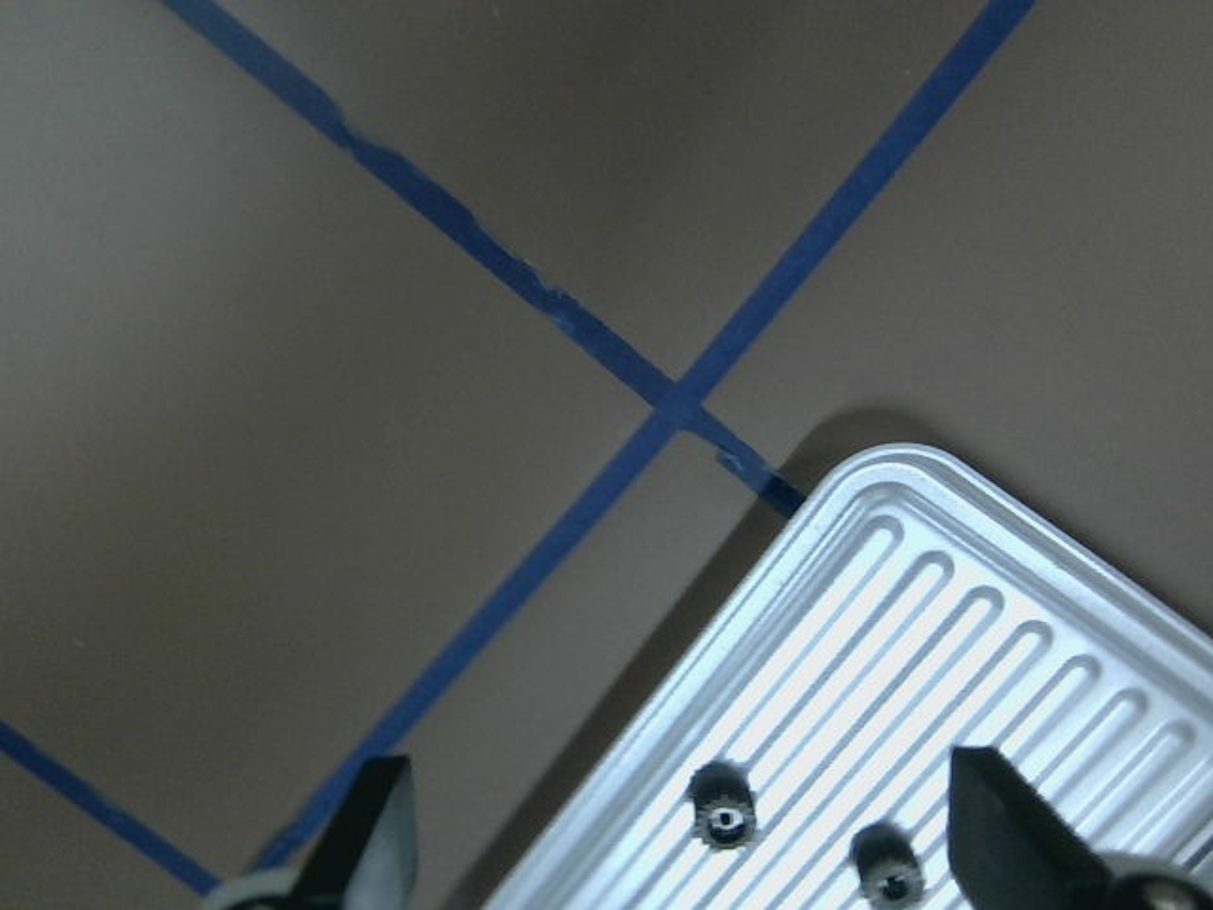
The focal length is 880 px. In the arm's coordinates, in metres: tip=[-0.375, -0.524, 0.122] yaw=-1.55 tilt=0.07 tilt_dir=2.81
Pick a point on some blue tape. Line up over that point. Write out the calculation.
Blue tape: at (14, 744)
Spot straight below the gripper: (658, 569)
Offset right in the image ≈ -0.232 m
Offset up in the image ≈ -0.064 m
Image right, in the arm's axes = (cos(yaw), sin(yaw)) = (cos(-1.55), sin(-1.55)) = (0.021, -1.000)
Image up, in the arm's axes = (-sin(yaw), cos(yaw)) = (1.000, 0.021)
Move = offset right × image right + offset up × image up = -0.232 × (0.021, -1.000) + (-0.064) × (1.000, 0.021) = (-0.069, 0.231) m
Target = tip + move = (-0.375, -0.524) + (-0.069, 0.231) = (-0.444, -0.293) m
Length of the move = √((-0.069)² + 0.231²) = 0.241 m
Already lined up (within 0.02 m)? 0.241 ≥ 0.02, so no
